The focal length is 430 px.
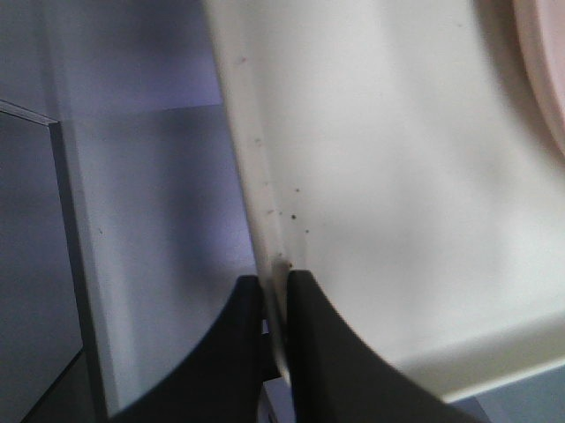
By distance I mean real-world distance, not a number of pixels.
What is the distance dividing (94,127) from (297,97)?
0.89m

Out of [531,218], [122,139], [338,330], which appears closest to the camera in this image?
[338,330]

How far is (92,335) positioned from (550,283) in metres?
1.00

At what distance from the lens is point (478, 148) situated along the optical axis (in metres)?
0.14

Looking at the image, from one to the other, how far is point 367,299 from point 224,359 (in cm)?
8.1

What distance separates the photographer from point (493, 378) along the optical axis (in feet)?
0.48

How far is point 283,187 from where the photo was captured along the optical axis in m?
0.14

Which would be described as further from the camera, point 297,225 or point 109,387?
point 109,387

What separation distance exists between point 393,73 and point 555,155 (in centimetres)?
6.5

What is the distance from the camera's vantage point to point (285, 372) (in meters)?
0.11

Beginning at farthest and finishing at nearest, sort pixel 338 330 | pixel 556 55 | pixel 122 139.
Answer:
1. pixel 122 139
2. pixel 556 55
3. pixel 338 330

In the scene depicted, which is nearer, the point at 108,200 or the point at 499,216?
the point at 499,216

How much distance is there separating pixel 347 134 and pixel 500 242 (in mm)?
63

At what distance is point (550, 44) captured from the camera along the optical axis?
12.3cm

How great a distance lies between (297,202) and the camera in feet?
0.45

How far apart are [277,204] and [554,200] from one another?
93 mm

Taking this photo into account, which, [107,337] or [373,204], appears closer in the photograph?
[373,204]

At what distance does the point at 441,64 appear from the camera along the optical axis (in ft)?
0.45

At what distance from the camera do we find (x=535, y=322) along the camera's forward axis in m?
0.15

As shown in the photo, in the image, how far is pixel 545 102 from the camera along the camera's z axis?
0.430 ft

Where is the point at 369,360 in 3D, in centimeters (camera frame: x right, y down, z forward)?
(1.7, 2.9, 7.5)

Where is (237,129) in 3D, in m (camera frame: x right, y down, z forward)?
(-0.010, -0.019, 0.132)

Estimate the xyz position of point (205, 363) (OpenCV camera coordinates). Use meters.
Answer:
(-0.011, 0.029, 0.075)
